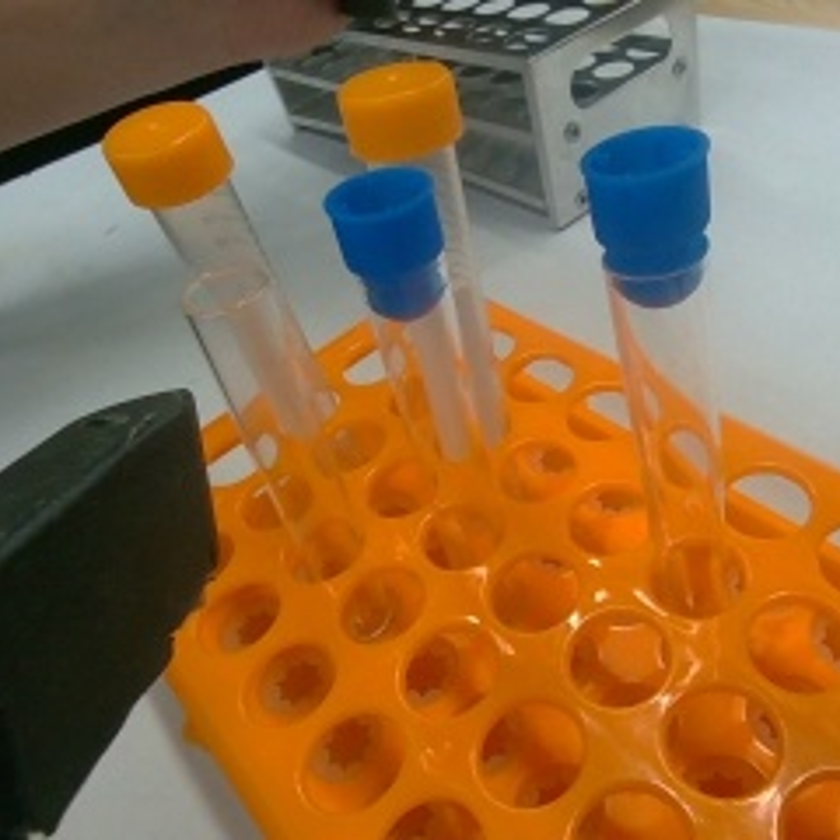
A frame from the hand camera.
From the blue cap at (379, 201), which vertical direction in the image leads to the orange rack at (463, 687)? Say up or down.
Down.

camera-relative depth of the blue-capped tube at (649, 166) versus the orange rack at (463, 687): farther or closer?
Closer.

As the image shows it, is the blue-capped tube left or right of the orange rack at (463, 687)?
Right.

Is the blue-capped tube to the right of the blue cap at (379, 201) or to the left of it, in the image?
Right.

